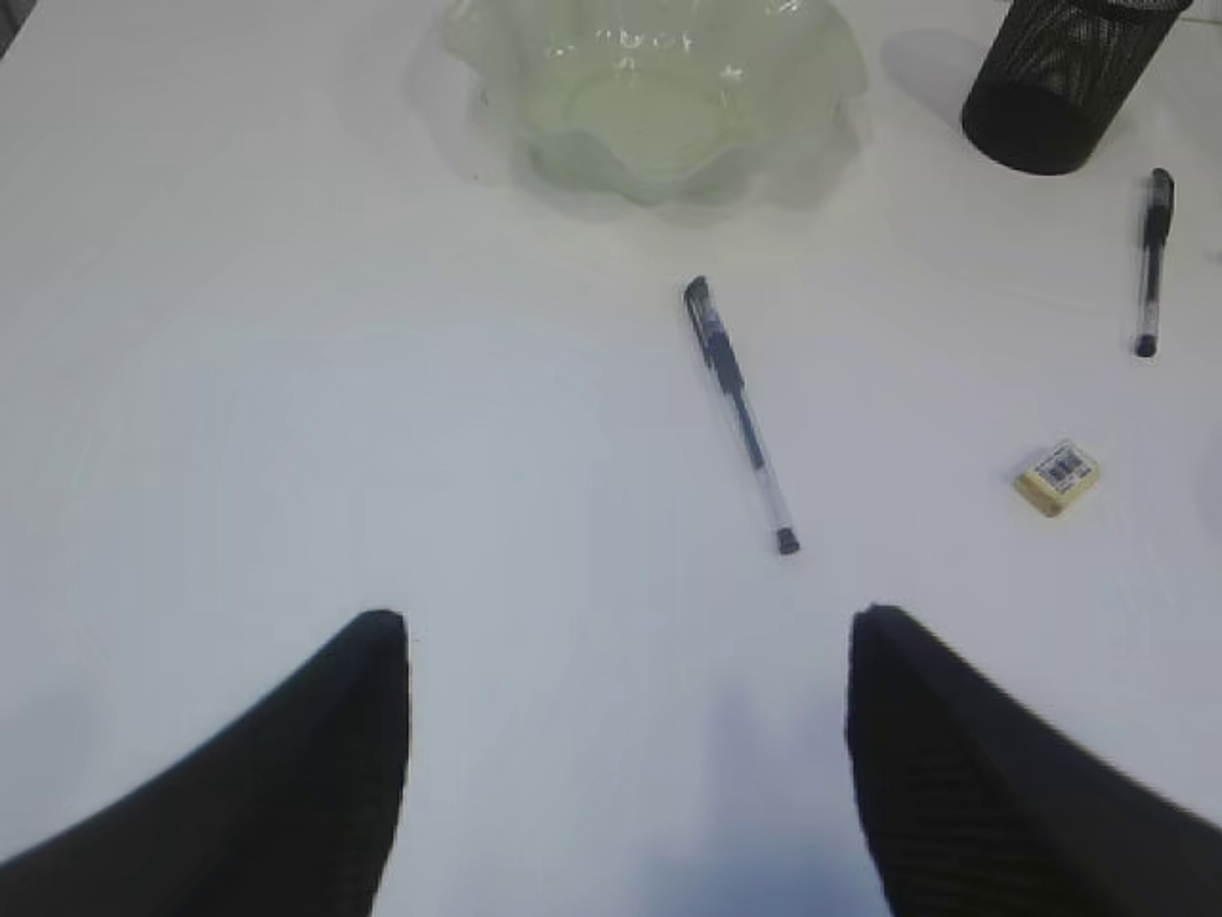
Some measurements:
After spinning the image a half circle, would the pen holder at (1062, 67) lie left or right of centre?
left
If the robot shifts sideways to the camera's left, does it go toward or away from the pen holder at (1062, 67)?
away from
